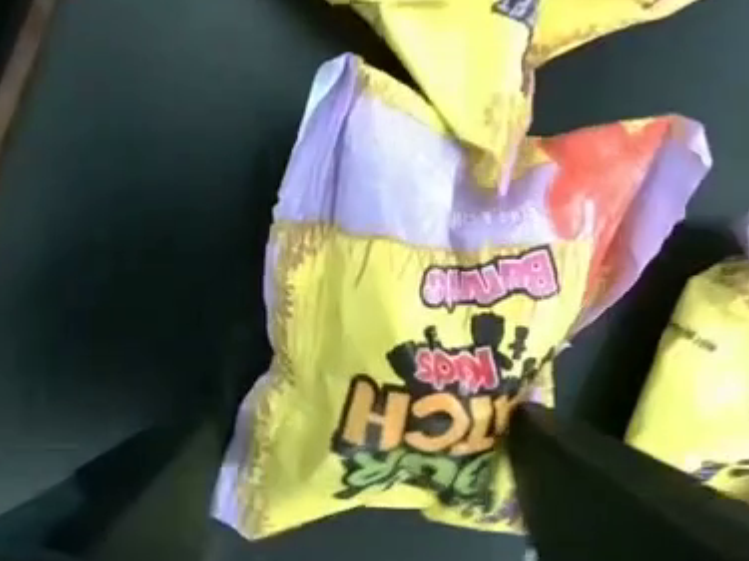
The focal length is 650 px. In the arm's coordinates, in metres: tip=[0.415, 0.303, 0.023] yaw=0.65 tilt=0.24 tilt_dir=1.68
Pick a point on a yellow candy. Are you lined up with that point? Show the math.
Yellow candy: pixel (432, 346)
Going straight down, the gripper lands at: (367, 434)
Offset right in the picture ≈ 0.006 m
Offset up in the picture ≈ 0.017 m
Picture right, in the arm's axes = (cos(yaw), sin(yaw)) = (cos(0.65), sin(0.65)) = (0.796, 0.605)
Picture up, in the arm's axes = (-sin(yaw), cos(yaw)) = (-0.605, 0.796)
Move = offset right × picture right + offset up × picture up = 0.006 × (0.796, 0.605) + 0.017 × (-0.605, 0.796) = (-0.006, 0.017) m
New position = tip + move = (0.415, 0.303) + (-0.006, 0.017) = (0.409, 0.320) m
Distance to move = √((-0.006)² + 0.017²) = 0.018 m
Lined up (within 0.02 m)? 0.018 < 0.02, so yes
